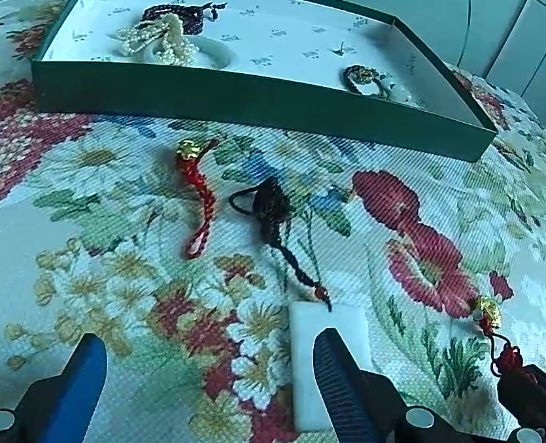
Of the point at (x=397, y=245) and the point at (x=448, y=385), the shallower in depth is the point at (x=448, y=385).
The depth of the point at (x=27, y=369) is 11.8 cm.
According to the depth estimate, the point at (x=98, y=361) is 10.3 cm from the camera.
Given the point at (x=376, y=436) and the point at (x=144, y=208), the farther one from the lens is the point at (x=144, y=208).
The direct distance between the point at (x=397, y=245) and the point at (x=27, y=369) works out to 18.8 cm.
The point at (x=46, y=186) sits 17.3 cm from the camera.
